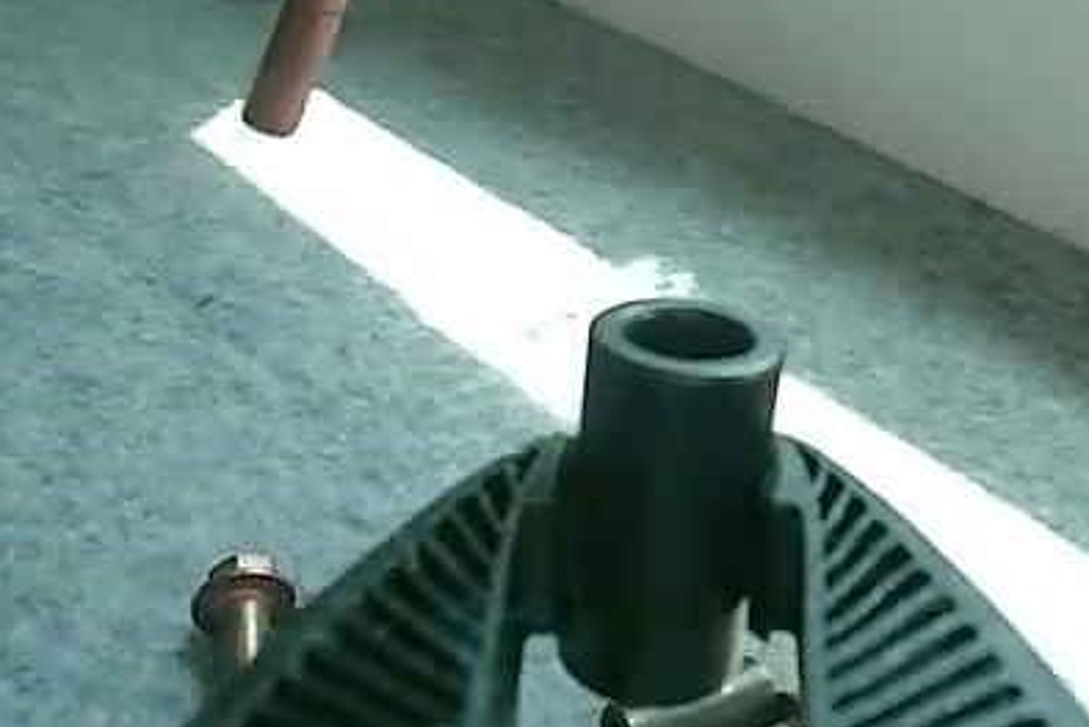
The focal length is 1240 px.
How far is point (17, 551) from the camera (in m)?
0.280
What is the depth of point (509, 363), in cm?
37.4
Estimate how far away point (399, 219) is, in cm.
43.7
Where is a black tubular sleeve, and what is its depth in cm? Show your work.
Pixel: (678, 427)
Endpoints: (643, 704), (683, 300)
Apparent size = sqrt((683 - 643)**2 + (704 - 300)**2) = 406 px
Real size ~ 4.0 cm
Depth = focal length * real size / apparent size = 1240 * 4.0 / 406 = 12.2 cm
